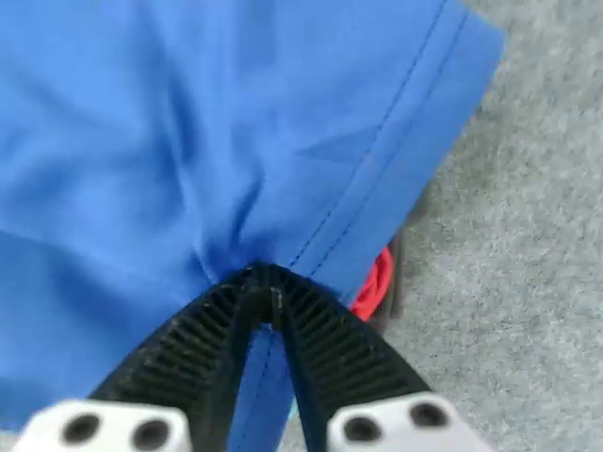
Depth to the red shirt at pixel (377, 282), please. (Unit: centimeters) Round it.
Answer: Roughly 15 centimeters
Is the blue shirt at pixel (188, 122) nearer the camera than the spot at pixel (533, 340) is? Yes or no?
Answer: Yes
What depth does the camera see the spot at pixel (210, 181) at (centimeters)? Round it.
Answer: Roughly 14 centimeters
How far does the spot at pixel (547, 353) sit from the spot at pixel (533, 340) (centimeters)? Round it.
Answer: Roughly 1 centimeter
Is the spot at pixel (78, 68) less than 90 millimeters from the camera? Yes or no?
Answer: No
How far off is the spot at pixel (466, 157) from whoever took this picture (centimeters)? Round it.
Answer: Roughly 17 centimeters
